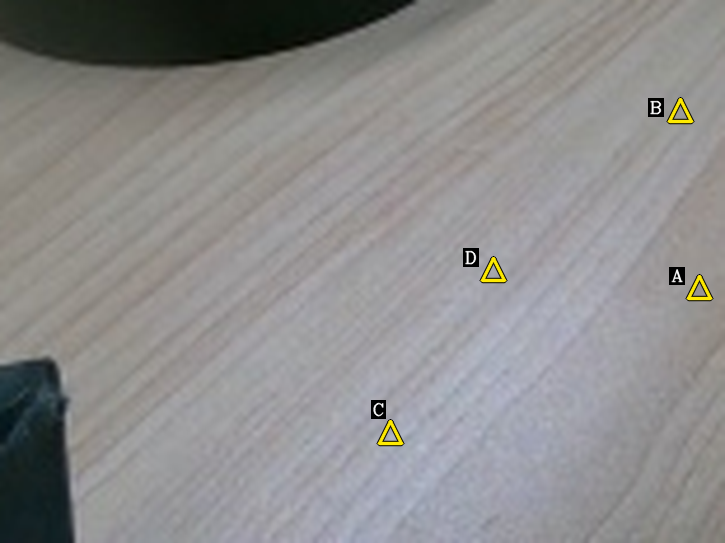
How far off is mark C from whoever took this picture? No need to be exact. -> The depth is 6 inches.
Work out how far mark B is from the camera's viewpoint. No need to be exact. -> Its depth is about 8 inches.
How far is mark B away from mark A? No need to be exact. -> Close to 2 inches.
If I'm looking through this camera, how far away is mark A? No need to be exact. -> 7 inches from the camera.
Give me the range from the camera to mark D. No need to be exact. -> Close to 7 inches.
